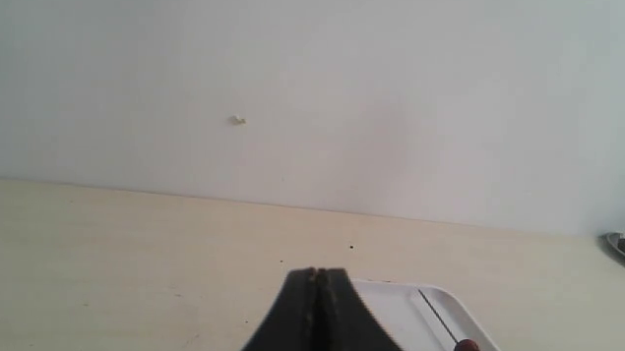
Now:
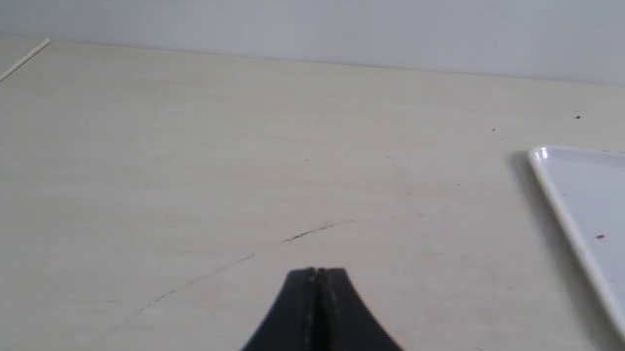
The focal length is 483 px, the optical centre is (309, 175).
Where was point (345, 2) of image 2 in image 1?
[144, 133]
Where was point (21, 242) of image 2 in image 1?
out of view
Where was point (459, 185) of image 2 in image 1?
[246, 322]
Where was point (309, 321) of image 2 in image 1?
on the gripper
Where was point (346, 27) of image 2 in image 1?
[145, 156]
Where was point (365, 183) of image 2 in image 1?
[150, 327]
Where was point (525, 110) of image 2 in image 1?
[309, 240]
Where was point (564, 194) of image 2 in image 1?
hidden
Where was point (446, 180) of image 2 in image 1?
[234, 317]
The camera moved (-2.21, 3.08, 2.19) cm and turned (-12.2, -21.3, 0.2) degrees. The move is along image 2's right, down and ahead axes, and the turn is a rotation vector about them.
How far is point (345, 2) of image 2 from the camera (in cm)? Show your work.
Match in image 1: (144, 133)
Lens distortion: small
Without the rotation = (144, 133) rotated by (12.2, 21.3, -0.2) degrees = (327, 30)
Parallax in y = 30 - 2 = 28 px
Pixels from centre = 30 - 175 = -145 px
Depth = (focal length * move down - pixels from centre * move ahead) / parallax = (483 * 3.08 - (-145) * 2.19) / 28 = (1487.64 - (-317.55)) / 28 = 1805.19 / 28 = 64.5 cm
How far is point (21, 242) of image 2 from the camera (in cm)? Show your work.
Match in image 1: out of view, so can't triangulate
Estimated depth ~ 36.1 cm
